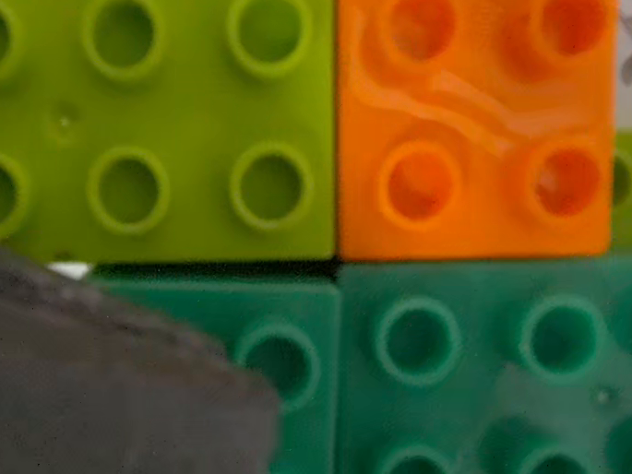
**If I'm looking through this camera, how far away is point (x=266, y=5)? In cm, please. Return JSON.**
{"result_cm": 7.8}

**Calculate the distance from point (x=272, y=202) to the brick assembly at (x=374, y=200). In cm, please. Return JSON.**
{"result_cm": 1.2}

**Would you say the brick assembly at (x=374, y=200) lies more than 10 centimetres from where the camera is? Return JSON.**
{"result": false}

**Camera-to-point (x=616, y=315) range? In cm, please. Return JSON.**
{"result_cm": 8.7}

